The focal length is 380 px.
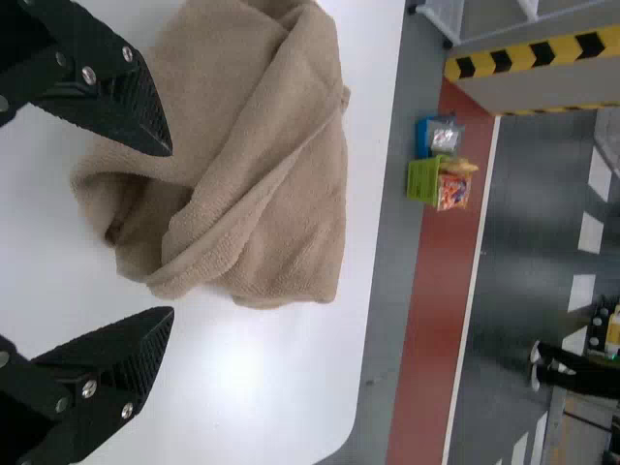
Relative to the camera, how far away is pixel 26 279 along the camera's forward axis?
0.794 feet

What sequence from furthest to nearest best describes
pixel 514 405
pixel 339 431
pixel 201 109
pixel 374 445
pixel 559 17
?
pixel 514 405
pixel 374 445
pixel 559 17
pixel 339 431
pixel 201 109

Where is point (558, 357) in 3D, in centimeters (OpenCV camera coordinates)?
(294.0, 154.4, 455.3)

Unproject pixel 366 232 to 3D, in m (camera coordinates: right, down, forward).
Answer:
(0.066, 0.004, 0.486)

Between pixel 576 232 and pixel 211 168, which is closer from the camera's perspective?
pixel 211 168

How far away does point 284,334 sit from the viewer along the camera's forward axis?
0.406 m

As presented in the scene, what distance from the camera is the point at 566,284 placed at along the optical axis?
201.56 inches

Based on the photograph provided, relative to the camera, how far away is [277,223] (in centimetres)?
26.9

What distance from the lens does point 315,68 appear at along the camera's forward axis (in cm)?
27.3

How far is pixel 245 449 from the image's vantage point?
0.387 metres

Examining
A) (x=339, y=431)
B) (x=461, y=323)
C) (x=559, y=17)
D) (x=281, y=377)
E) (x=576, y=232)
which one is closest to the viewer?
(x=281, y=377)

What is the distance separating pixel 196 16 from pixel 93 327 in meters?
0.231

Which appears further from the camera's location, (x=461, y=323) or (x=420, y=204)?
(x=461, y=323)

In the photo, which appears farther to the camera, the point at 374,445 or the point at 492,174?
the point at 492,174

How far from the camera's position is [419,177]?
193.8 centimetres

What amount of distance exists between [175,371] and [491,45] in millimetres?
2225

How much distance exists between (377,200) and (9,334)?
0.388 meters

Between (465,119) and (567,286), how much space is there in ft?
13.143

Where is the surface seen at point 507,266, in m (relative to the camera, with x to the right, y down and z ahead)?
(1.697, 0.324, 3.344)

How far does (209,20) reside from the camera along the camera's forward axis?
0.263 meters

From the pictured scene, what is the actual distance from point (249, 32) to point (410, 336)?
7.207 feet

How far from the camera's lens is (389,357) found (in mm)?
2105

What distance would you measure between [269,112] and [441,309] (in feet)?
8.153
